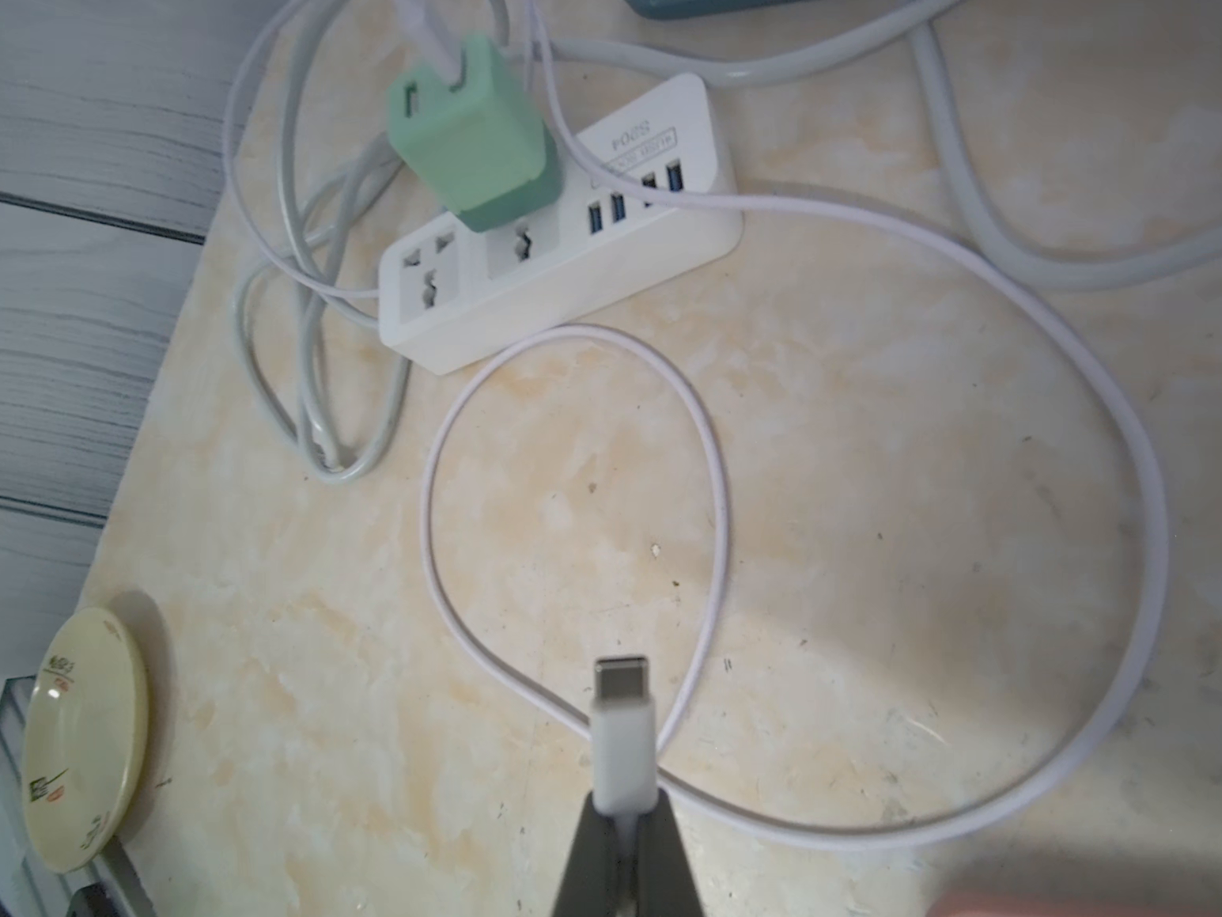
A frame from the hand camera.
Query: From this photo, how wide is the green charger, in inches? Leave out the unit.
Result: 1.7
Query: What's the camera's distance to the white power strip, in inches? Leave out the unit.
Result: 7.6
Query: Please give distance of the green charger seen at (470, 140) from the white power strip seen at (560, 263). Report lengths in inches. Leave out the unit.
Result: 1.7
